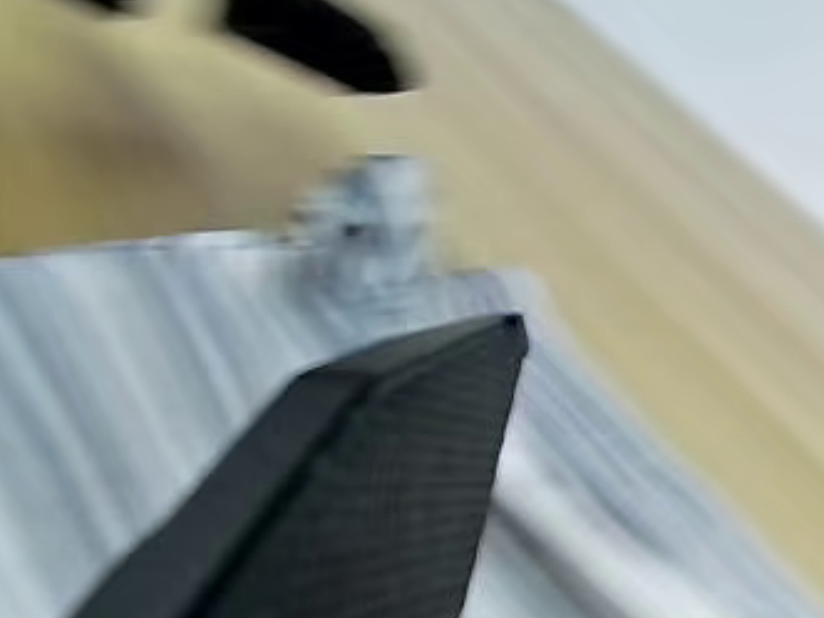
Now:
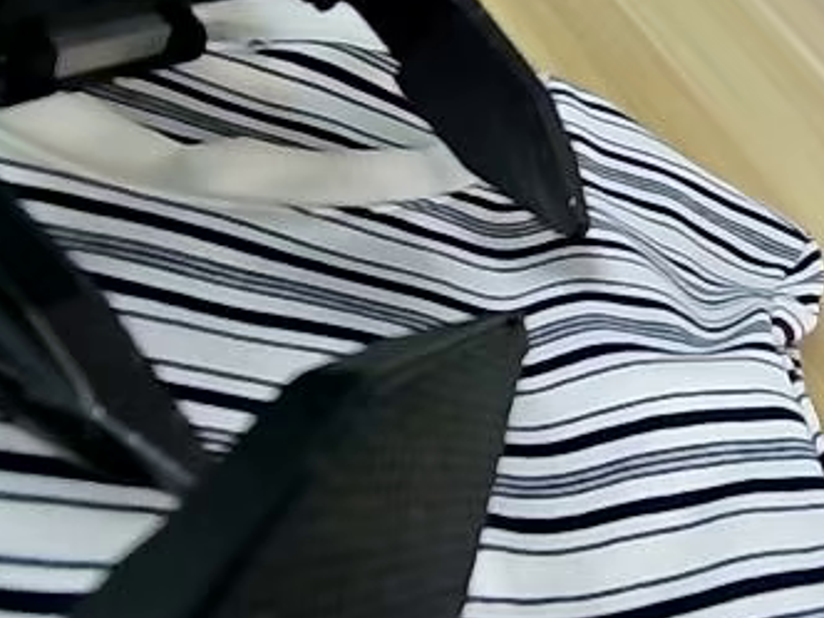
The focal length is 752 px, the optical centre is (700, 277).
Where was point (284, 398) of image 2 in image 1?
on the gripper
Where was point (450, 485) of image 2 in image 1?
on the gripper
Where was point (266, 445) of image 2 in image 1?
on the gripper
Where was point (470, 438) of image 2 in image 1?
on the gripper
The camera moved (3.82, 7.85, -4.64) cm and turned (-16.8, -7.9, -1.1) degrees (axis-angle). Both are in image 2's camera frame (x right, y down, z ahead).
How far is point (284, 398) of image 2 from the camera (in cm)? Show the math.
In image 1: it moves with the camera, so can't triangulate
Depth ≈ 6.8 cm
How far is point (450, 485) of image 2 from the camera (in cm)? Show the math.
In image 1: it moves with the camera, so can't triangulate
Depth ≈ 8.1 cm
